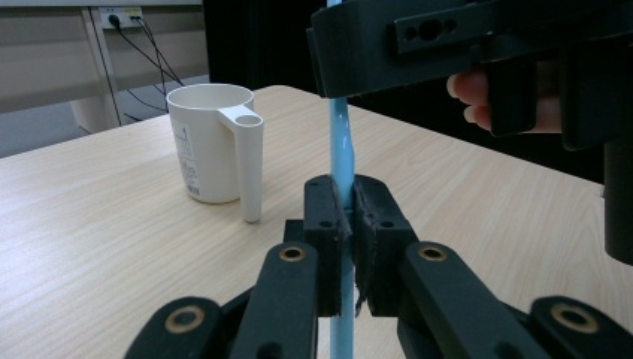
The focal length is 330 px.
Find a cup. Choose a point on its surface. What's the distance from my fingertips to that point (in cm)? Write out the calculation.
Where the fingertips would meet: at (344, 201), depth ≈ 11.4 cm
Cup: at (217, 123), depth ≈ 26.5 cm
Forward = object depth - fingertip depth = 26.5 - 11.4 = 15.1 cm
Right of the fingertips ≈ -9.1 cm
Down from the fingertips ≈ -5.4 cm
Distance = √(forward² + right² + down²) = √(15.1² + (-9.1)² + (-5.4)²) = 18.4 cm
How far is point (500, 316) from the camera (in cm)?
5.2
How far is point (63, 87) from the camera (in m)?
1.303
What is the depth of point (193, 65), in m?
1.658
